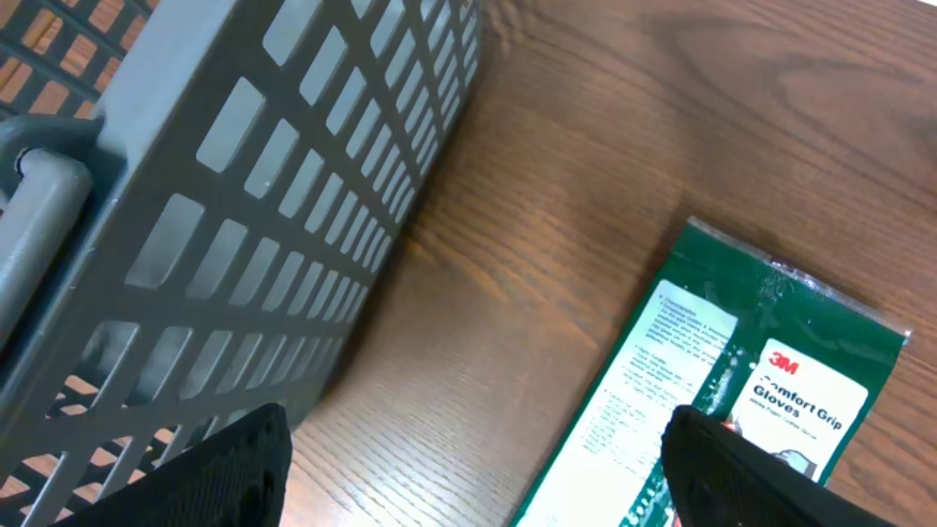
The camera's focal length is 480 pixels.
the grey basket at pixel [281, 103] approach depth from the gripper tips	3.6 in.
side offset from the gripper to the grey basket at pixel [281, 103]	2.4 in to the left.
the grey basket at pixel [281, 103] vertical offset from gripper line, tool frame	2.0 in up.
